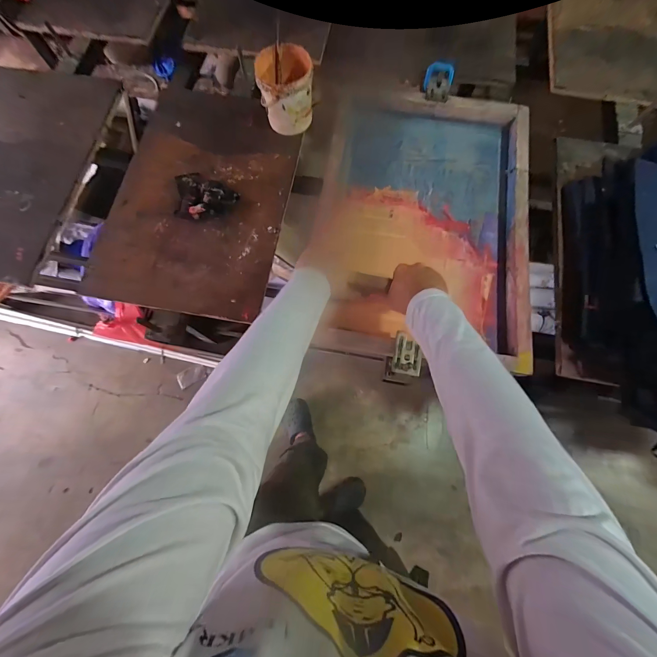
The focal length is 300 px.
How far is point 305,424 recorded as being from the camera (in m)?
1.454

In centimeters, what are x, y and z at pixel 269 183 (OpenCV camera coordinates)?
(-14.2, -35.1, 73.5)

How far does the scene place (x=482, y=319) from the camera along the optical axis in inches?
24.66

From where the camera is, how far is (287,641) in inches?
7.71

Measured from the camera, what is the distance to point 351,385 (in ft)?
4.690

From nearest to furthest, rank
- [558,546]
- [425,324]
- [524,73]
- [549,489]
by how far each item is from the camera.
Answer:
[558,546] < [549,489] < [425,324] < [524,73]

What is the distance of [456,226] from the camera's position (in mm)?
690

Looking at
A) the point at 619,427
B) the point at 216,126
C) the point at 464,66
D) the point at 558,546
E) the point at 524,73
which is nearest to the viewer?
the point at 558,546

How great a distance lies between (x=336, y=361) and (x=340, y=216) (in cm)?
85.9

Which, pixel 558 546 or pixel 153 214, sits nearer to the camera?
pixel 558 546

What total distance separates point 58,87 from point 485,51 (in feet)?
3.964

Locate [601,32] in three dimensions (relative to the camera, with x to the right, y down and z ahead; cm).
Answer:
(76.4, -83.1, 85.2)

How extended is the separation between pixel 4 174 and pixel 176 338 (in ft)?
2.188

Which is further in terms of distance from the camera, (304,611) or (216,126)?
(216,126)

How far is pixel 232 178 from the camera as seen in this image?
737 millimetres

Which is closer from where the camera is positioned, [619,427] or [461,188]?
[461,188]

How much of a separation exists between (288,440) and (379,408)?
0.446 m

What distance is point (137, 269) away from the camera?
653 millimetres

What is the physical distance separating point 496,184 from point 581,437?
131.3cm

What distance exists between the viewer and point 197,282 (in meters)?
0.665

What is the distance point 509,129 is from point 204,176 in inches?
30.25

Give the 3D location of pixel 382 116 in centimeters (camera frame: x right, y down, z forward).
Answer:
(13.5, -53.1, 76.3)

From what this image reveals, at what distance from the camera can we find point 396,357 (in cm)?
57.5
